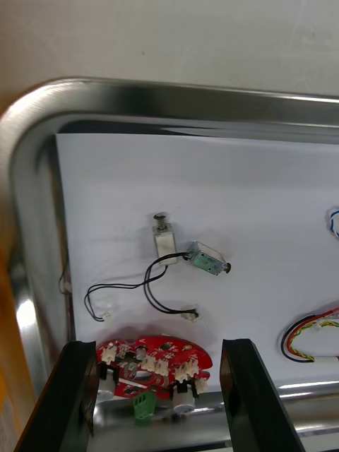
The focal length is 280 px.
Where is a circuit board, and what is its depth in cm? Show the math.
Position in the image: (162, 363)
Edges: (109, 366), (210, 366)
Apparent size = 210 - 109 = 101 px
Actual size ≈ 7.1 cm
Distance = focal length · actual size / apparent size = 280 · 7.1 / 101 = 19.7 cm
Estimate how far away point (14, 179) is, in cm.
10.7
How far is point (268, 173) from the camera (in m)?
0.150
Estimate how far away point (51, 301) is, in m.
0.147
